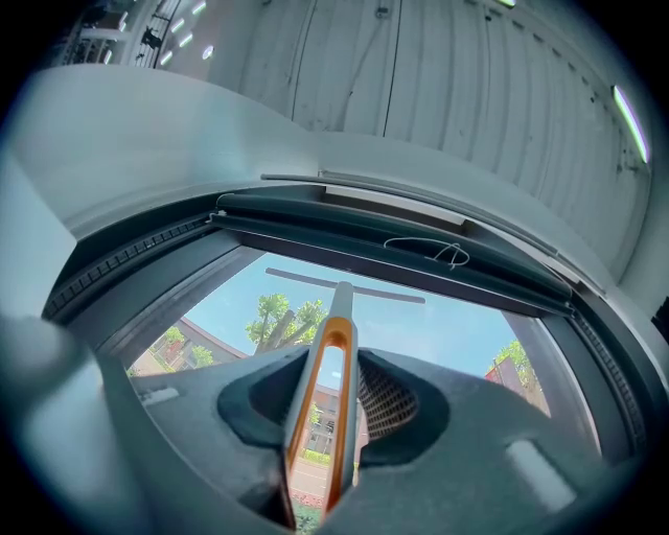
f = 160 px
Q1. Can you measure the spot at pixel (272,398) to the squeegee located at (343,298) (centimetres)?
A1. 9.3

Q2. Tell me the distance between the camera and the squeegee located at (343,298). Use centimetres.
A2. 13.9

Q3. Camera-wise, the spot at pixel (291,387) or the spot at pixel (429,219), which is closer?
A3. spot at pixel (291,387)

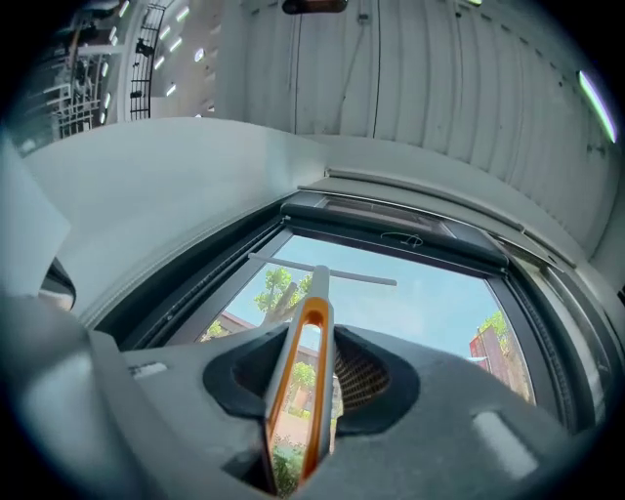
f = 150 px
Q4. Can you measure the spot at pixel (291,200) to the blade located at (322,272) (centimetres)?
A4. 46.3

Q5. Tell me the distance between the camera and the spot at pixel (437,244). Use centimetres.
A5. 35.4

Q6. Camera-wise, the spot at pixel (373,241) or the blade located at (322,272), which is closer?
A6. blade located at (322,272)

